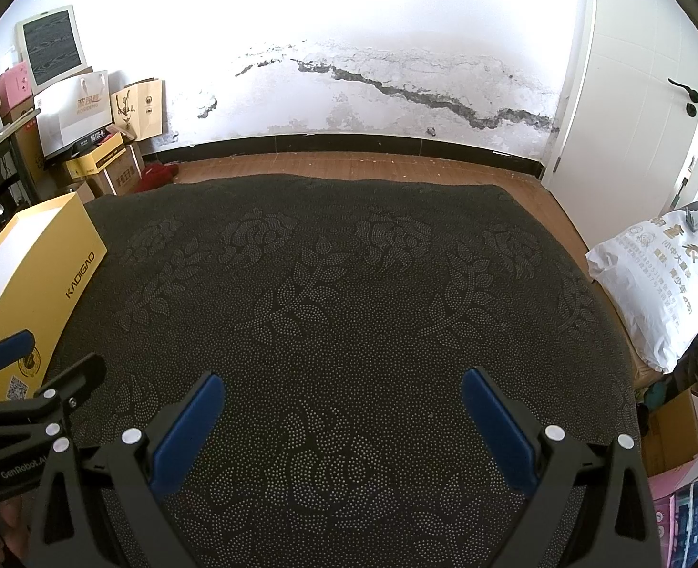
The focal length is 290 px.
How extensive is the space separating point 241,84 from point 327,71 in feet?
1.446

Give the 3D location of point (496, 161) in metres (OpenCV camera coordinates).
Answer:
(0.858, -0.717, 1.448)

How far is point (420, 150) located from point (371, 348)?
1.484m

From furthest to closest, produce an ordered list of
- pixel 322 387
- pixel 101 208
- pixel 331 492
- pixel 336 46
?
pixel 336 46 → pixel 101 208 → pixel 322 387 → pixel 331 492

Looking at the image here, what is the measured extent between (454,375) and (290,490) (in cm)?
15.7

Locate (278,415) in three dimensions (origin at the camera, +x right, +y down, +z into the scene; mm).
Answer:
(-53, 98, 201)

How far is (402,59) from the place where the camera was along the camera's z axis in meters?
1.089

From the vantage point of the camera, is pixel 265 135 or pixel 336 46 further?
pixel 265 135

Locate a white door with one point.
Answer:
(639, 98)

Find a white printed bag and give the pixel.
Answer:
(658, 284)

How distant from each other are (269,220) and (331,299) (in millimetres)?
145

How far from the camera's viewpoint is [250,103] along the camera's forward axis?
4.115ft

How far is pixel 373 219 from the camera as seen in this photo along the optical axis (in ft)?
1.170

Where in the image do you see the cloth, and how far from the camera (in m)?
(343, 274), 0.295 m

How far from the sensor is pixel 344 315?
0.262 m

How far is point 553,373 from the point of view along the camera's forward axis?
0.220 meters

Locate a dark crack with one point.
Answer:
(415, 96)

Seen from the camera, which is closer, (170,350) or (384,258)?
(170,350)

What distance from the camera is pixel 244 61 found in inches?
42.13

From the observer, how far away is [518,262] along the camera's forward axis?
0.318 meters

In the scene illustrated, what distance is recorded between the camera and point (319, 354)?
237 millimetres
